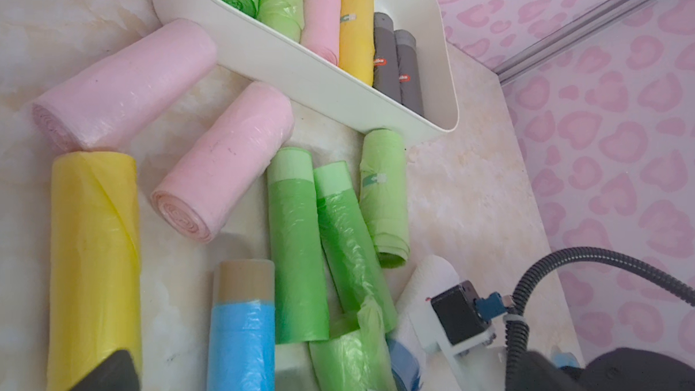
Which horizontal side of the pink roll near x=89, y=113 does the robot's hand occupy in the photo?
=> right
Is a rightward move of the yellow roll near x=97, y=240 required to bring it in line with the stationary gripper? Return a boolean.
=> true
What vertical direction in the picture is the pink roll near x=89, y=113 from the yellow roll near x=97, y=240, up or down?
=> up
